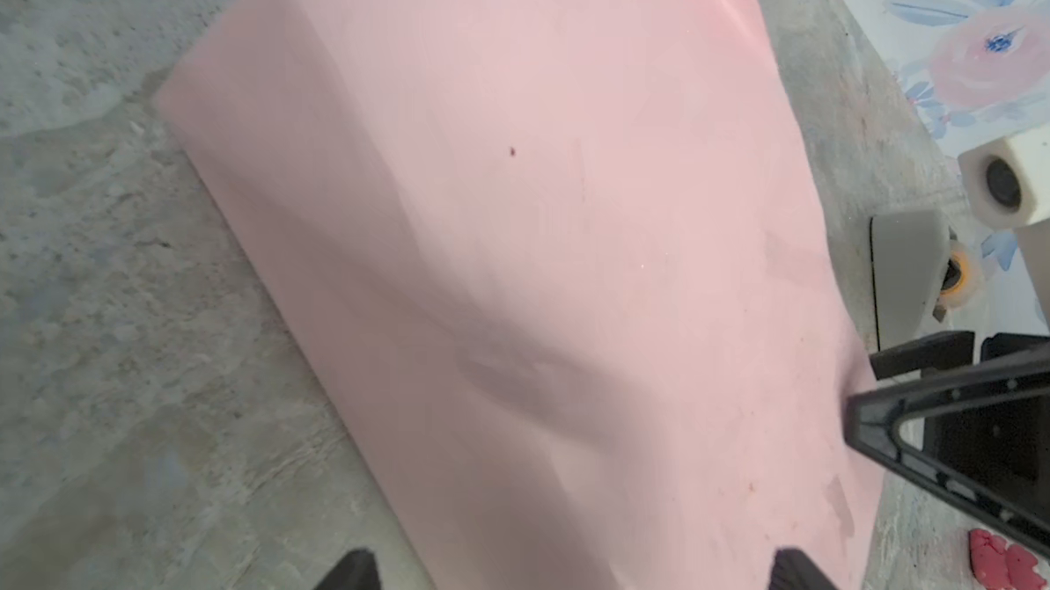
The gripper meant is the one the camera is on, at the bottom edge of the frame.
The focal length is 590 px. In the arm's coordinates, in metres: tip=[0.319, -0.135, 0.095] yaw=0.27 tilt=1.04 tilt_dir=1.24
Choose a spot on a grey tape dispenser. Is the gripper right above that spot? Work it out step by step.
Grey tape dispenser: pixel (906, 276)
Where the gripper would land: (346, 535)
Error right in the picture ≈ 0.396 m
Error up in the picture ≈ 0.132 m
Picture right, in the arm's axes = (cos(yaw), sin(yaw)) = (cos(0.27), sin(0.27)) = (0.964, 0.267)
Picture up, in the arm's axes = (-sin(yaw), cos(yaw)) = (-0.267, 0.964)
Move = error right × picture right + error up × picture up = 0.396 × (0.964, 0.267) + 0.132 × (-0.267, 0.964) = (0.347, 0.233) m
Target = tip + move = (0.319, -0.135) + (0.347, 0.233) = (0.666, 0.098) m
Length of the move = √(0.347² + 0.233²) = 0.418 m
Lined up (within 0.02 m)? 0.418 ≥ 0.02, so no
